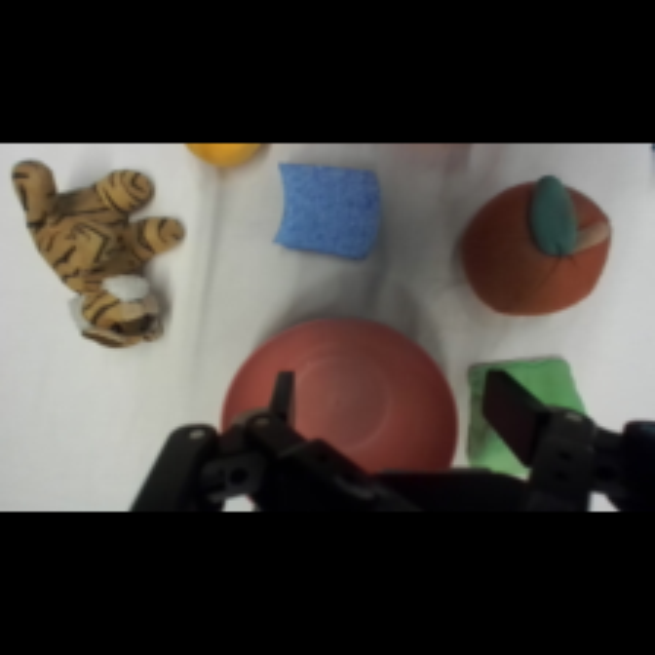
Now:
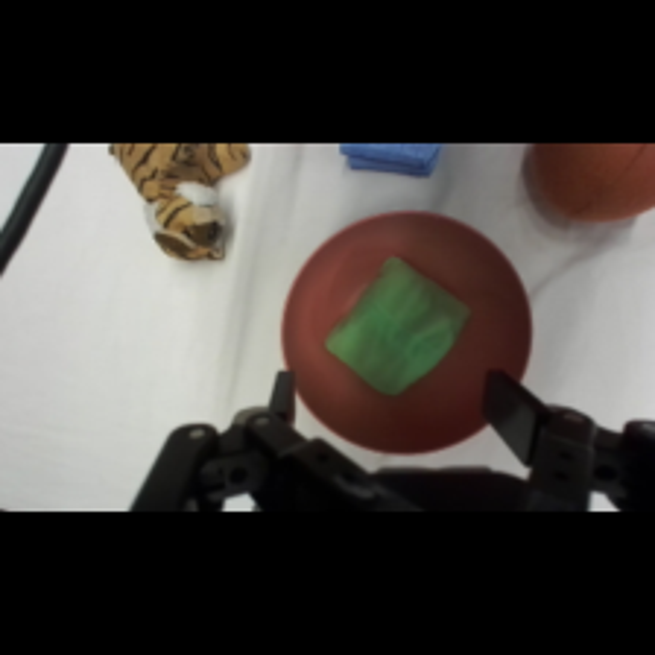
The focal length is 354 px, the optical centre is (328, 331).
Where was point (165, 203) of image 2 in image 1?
[91, 298]
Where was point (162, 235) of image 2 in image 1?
[90, 333]
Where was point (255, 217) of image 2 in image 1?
[193, 295]
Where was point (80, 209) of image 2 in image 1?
[1, 284]
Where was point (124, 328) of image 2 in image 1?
[61, 406]
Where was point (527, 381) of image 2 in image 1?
[461, 448]
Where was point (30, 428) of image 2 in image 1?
out of view
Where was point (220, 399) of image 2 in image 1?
hidden
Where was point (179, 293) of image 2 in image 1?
[118, 370]
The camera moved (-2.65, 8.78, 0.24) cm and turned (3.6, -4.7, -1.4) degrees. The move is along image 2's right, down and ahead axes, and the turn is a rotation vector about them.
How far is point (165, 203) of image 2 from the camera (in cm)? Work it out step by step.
In image 1: (91, 298)
Lens distortion: small
Without the rotation = (91, 298) rotated by (-3.6, 4.7, 1.4) degrees = (132, 316)
Shift in y = 316 − 203 = 113 px
Pixels from centre = 316 − 331 = -15 px
Depth = (focal length × move down − pixels from centre × move ahead) / shift = (354 × 8.78 − (-15) × 0.24) / 113 = (3108.12 − (-3.6)) / 113 = 3111.72 / 113 = 27.5 cm
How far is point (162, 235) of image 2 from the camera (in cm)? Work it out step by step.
In image 1: (90, 333)
Lens distortion: small
Without the rotation = (90, 333) rotated by (-3.6, 4.7, 1.4) degrees = (129, 349)
Shift in y = 349 − 235 = 114 px
Pixels from centre = 349 − 331 = 18 px
Depth = (focal length × move down − pixels from centre × move ahead) / shift = (354 × 8.78 − 18 × 0.24) / 114 = (3108.12 − 4.32) / 114 = 3103.8 / 114 = 27.2 cm
